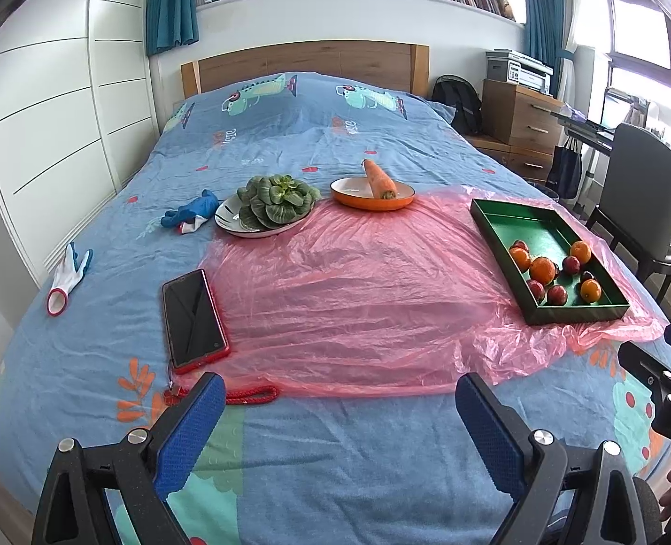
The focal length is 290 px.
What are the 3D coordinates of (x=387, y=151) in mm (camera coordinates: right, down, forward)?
(166, -391, 864)

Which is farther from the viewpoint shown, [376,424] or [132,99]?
[132,99]

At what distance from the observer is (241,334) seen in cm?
32.1

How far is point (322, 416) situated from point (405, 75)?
192.3cm

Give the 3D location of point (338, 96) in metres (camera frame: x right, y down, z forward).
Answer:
(0.013, -0.800, 1.137)

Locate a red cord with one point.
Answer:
(247,395)

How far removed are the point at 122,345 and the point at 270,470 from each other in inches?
10.25

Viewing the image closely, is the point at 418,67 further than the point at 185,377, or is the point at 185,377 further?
the point at 418,67

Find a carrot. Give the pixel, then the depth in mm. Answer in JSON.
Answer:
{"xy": [379, 178], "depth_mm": 558}

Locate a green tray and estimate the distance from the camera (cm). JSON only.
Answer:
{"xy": [515, 219], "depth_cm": 51.6}

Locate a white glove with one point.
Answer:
[66, 278]

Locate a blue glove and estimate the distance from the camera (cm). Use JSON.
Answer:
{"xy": [191, 210], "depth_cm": 48.1}

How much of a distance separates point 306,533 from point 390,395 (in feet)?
0.49

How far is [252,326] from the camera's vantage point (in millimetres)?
327

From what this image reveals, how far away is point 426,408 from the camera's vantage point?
0.24m

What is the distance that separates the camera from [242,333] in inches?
12.67

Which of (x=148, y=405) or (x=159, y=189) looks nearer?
(x=148, y=405)

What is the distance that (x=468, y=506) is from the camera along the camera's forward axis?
16.1 centimetres

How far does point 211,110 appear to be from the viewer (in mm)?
1136

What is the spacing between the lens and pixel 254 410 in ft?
0.81

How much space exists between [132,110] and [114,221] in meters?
1.24

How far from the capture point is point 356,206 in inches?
20.88

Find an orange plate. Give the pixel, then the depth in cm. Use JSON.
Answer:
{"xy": [360, 200], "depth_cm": 51.4}
